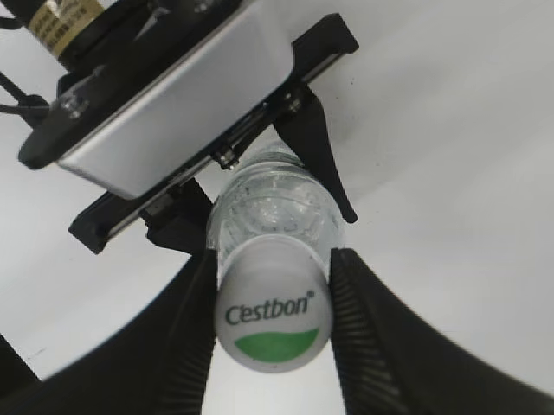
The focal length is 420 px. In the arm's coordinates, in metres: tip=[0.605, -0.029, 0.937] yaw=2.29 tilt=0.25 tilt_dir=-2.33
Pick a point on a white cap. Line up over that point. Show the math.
White cap: pixel (273, 315)
Where the gripper would land: (275, 280)
Offset right in the image ~ -0.001 m
Offset up in the image ~ -0.001 m
Image right, in the arm's axes = (cos(yaw), sin(yaw)) = (cos(2.29), sin(2.29)) = (-0.659, 0.752)
Image up, in the arm's axes = (-sin(yaw), cos(yaw)) = (-0.752, -0.659)
Move = offset right * image right + offset up * image up = -0.001 * (-0.659, 0.752) + (-0.001) * (-0.752, -0.659) = (0.001, 0.000) m
Goal = tip + move = (0.605, -0.029) + (0.001, 0.000) = (0.606, -0.029) m
Length of the move = sqrt(0.001**2 + 0.000**2) = 0.001 m
Lined up before the move (within 0.02 m)? 0.001 < 0.02, so yes
